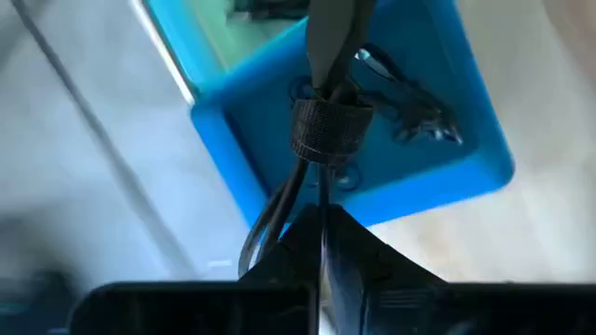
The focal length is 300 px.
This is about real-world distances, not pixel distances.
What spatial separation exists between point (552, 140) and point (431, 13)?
0.161m

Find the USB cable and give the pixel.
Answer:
(325,130)

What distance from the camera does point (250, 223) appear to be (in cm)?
33.8

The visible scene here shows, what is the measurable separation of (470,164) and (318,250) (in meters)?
0.250

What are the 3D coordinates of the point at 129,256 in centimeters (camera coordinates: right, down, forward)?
(-31.5, 15.9, 55.4)

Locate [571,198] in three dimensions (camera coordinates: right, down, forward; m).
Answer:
(0.258, 0.027, 0.284)

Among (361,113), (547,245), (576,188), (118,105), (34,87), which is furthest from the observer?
(34,87)

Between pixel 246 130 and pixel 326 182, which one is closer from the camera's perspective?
pixel 326 182

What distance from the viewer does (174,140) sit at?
1.372ft

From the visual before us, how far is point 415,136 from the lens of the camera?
307 millimetres

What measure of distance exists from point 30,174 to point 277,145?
0.535 m

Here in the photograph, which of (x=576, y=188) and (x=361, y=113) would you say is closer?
(x=361, y=113)

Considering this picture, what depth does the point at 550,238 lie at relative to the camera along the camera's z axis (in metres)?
0.302

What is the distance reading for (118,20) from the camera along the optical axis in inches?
15.11

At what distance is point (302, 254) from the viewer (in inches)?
2.67

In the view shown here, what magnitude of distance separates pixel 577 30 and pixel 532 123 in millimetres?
78

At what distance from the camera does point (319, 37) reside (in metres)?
0.087

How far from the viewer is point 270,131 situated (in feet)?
1.178
